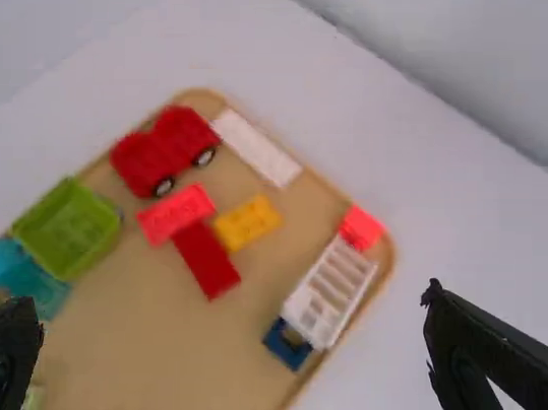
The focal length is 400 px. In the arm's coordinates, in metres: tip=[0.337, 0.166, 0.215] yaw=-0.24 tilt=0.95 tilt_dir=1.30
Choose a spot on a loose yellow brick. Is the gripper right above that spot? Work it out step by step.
Loose yellow brick: at (248, 221)
Going straight down, the gripper lands at: (221, 360)
Offset right in the picture ≈ 0.023 m
Offset up in the picture ≈ 0.109 m
Picture right, in the arm's axes = (cos(yaw), sin(yaw)) = (cos(-0.24), sin(-0.24)) = (0.971, -0.238)
Picture up, in the arm's axes = (-sin(yaw), cos(yaw)) = (0.238, 0.971)
Move = offset right · picture right + offset up · picture up = 0.023 · (0.971, -0.238) + 0.109 · (0.238, 0.971) = (0.048, 0.100) m
Target = tip + move = (0.337, 0.166) + (0.048, 0.100) = (0.385, 0.266) m
Distance to move = √(0.048² + 0.100²) = 0.111 m
Lined up (within 0.02 m)? 0.111 ≥ 0.02, so no
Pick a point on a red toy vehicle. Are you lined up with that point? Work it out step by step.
Red toy vehicle: at (164, 149)
Going straight down, the gripper lands at: (221, 360)
Offset right in the picture ≈ -0.054 m
Offset up in the picture ≈ 0.177 m
Picture right, in the arm's axes = (cos(yaw), sin(yaw)) = (cos(-0.24), sin(-0.24)) = (0.971, -0.238)
Picture up, in the arm's axes = (-sin(yaw), cos(yaw)) = (0.238, 0.971)
Move = offset right · picture right + offset up · picture up = -0.054 · (0.971, -0.238) + 0.177 · (0.238, 0.971) = (-0.010, 0.185) m
Target = tip + move = (0.337, 0.166) + (-0.010, 0.185) = (0.327, 0.351) m
Distance to move = √((-0.010)² + 0.185²) = 0.185 m
Lined up (within 0.02 m)? 0.185 ≥ 0.02, so no
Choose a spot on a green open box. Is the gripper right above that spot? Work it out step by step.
Green open box: at (68, 228)
Going straight down, the gripper lands at: (221, 360)
Offset right in the picture ≈ -0.132 m
Offset up in the picture ≈ 0.102 m
Picture right, in the arm's axes = (cos(yaw), sin(yaw)) = (cos(-0.24), sin(-0.24)) = (0.971, -0.238)
Picture up, in the arm's axes = (-sin(yaw), cos(yaw)) = (0.238, 0.971)
Move = offset right · picture right + offset up · picture up = -0.132 · (0.971, -0.238) + 0.102 · (0.238, 0.971) = (-0.104, 0.130) m
Target = tip + move = (0.337, 0.166) + (-0.104, 0.130) = (0.233, 0.296) m
Distance to move = √((-0.104)² + 0.130²) = 0.166 m
Lined up (within 0.02 m)? 0.166 ≥ 0.02, so no
